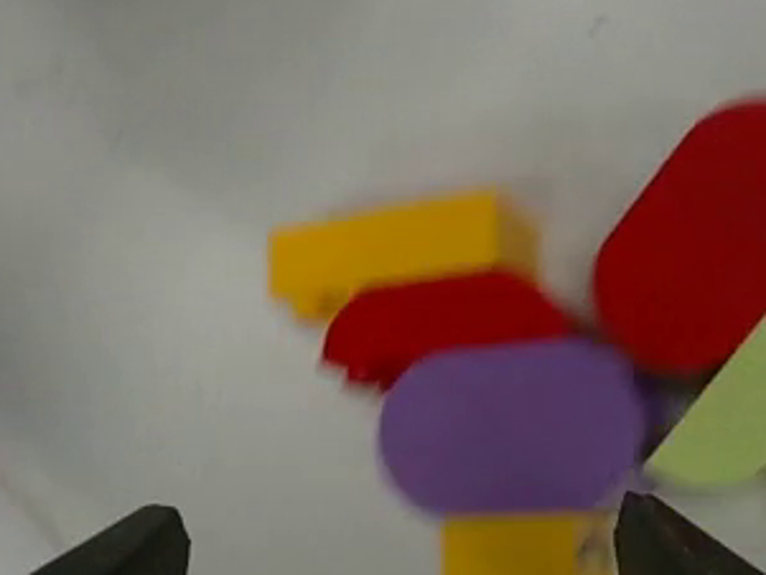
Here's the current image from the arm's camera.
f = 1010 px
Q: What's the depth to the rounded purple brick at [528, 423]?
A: That's 22.2cm.
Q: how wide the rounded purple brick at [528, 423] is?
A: That'd be about 3.6cm.
